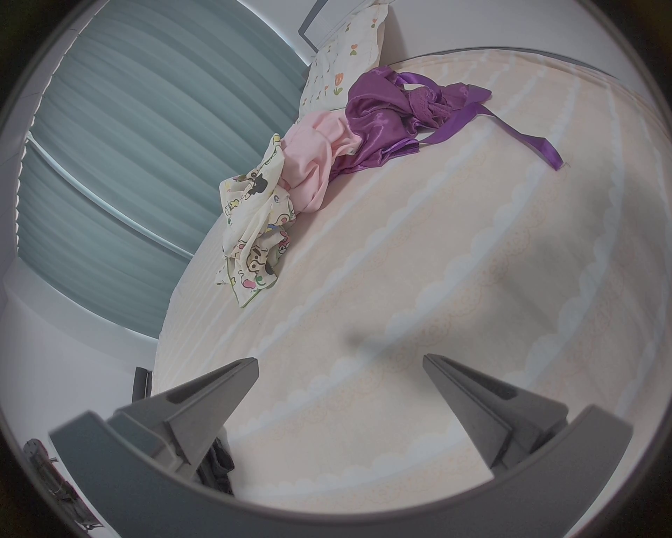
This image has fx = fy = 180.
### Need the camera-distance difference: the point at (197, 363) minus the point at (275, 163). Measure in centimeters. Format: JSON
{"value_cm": 11.7}

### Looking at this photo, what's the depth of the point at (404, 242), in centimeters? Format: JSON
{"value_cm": 15.0}

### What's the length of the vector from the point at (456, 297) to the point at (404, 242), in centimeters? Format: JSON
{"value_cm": 6.5}

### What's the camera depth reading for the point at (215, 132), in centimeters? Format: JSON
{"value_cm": 92.9}

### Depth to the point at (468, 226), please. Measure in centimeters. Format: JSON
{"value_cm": 12.0}

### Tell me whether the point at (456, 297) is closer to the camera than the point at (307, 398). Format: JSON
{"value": true}

